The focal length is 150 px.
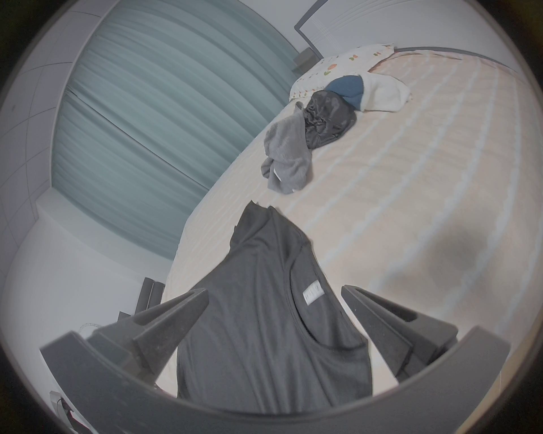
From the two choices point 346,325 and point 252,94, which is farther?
point 252,94

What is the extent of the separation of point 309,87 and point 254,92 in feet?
2.321

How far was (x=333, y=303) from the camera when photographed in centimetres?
16.9

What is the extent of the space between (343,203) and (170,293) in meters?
0.970

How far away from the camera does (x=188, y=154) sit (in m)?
1.297

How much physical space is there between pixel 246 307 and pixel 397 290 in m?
0.264

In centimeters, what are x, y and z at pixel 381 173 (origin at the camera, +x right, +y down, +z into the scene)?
(18.7, -7.4, 20.8)

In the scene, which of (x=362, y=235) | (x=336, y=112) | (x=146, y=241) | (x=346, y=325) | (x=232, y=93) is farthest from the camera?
(x=146, y=241)

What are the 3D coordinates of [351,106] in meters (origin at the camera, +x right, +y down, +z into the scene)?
(0.220, -0.304, 0.311)

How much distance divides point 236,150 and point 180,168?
0.634 m

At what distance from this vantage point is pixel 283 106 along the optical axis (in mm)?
1210

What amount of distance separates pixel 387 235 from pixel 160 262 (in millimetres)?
2959

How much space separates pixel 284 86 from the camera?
1099 mm

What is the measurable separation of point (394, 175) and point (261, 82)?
1.461 m

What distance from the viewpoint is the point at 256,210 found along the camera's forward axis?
0.414 m

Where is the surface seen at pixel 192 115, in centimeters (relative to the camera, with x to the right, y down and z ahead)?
(-73.0, -94.4, 108.6)

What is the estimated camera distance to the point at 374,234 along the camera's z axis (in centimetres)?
17.8

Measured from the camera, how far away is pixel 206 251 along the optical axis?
0.579m

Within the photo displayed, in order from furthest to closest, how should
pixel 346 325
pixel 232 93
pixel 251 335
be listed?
pixel 232 93 > pixel 251 335 > pixel 346 325

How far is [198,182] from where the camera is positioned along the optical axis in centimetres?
150.7

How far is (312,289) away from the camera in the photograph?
0.199 m

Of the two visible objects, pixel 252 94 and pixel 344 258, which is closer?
pixel 344 258

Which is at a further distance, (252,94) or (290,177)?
(252,94)
